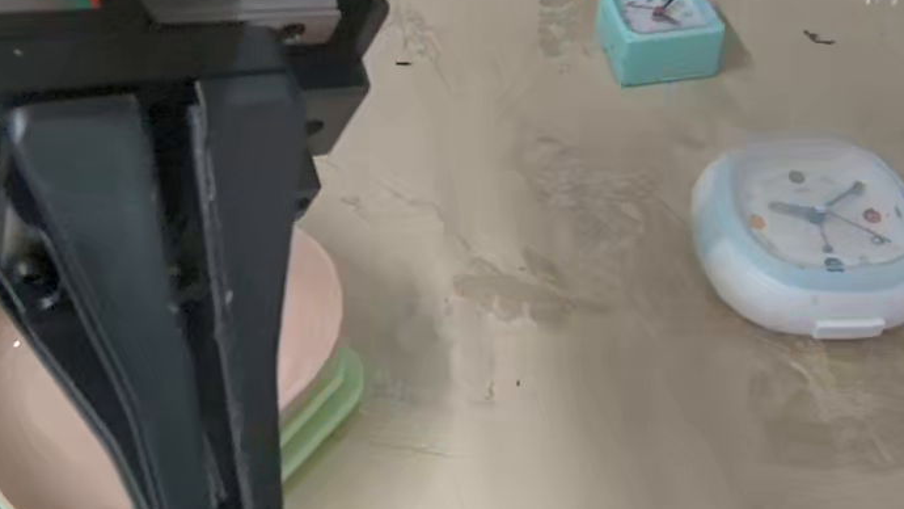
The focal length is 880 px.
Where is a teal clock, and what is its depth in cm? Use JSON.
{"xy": [660, 28], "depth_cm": 52.1}
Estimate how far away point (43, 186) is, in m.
0.14
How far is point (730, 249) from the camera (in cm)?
40.9
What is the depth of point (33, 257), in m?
0.17
